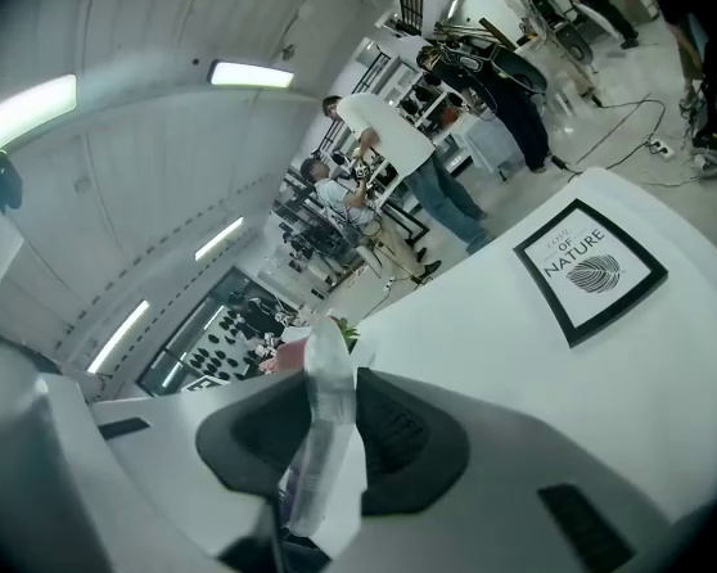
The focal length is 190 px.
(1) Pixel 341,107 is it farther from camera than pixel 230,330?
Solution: Nope
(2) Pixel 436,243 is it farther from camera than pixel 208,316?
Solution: Nope
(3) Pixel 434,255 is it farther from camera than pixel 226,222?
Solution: Nope
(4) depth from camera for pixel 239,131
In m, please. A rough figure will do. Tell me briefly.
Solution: About 2.0 m.
